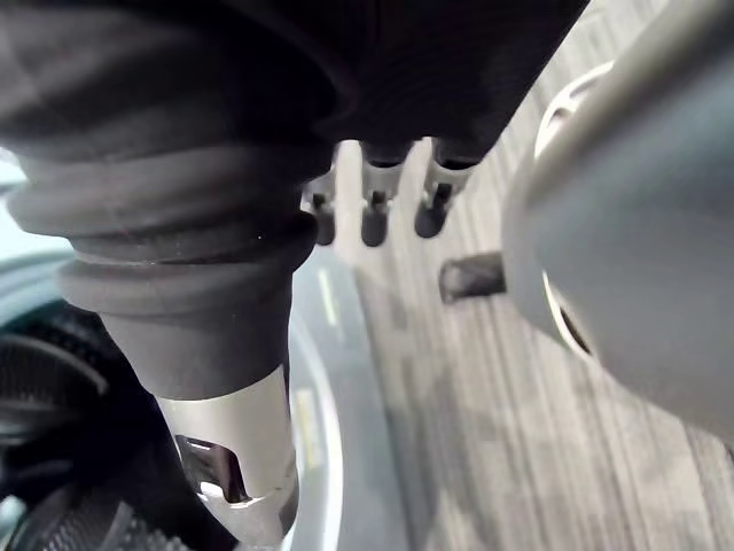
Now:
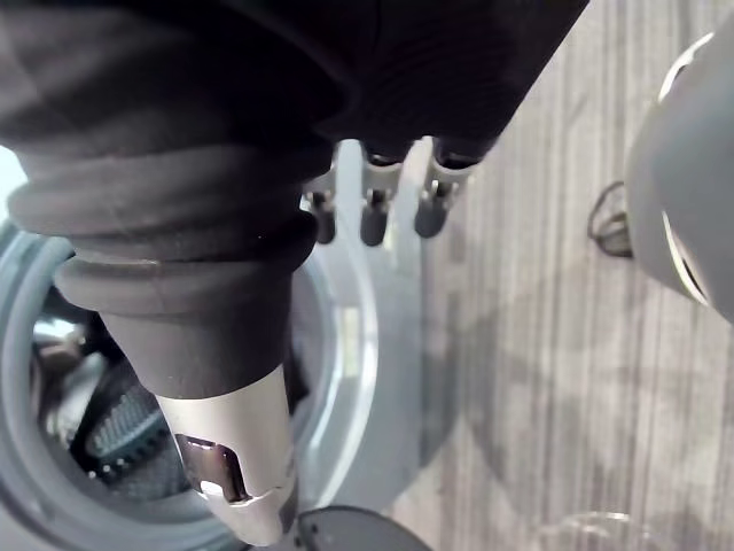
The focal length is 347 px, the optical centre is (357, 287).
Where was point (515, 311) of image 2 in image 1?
[466, 365]
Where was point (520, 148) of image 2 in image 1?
hidden
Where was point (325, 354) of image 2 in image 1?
hidden
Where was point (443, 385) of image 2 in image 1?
[416, 460]
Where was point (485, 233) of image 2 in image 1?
[421, 297]
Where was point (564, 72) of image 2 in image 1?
hidden
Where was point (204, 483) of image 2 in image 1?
on the gripper
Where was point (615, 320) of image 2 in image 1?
[555, 355]
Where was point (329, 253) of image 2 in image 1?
hidden
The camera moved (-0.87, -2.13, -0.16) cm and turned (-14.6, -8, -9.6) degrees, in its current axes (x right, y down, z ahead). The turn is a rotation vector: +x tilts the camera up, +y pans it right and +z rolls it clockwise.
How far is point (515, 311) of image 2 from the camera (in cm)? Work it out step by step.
In image 1: (466, 365)
Lens distortion: small
Without the rotation = (466, 365) rotated by (14.6, 8, 9.6) degrees = (510, 299)
Disparity in y = 299 - 311 = -12 px
Pixels from centre = 299 - 287 = 12 px
Depth = (focal length · move down - pixels from centre · move ahead) / disparity = (347 · (-2.13) - 12 · (-0.16)) / (-12) = (-739.11 - (-1.92)) / (-12) = -737.19 / (-12) = 61.4 cm
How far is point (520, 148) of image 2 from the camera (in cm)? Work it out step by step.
In image 1: hidden, so can't triangulate
Depth by eye ≈ 59.7 cm
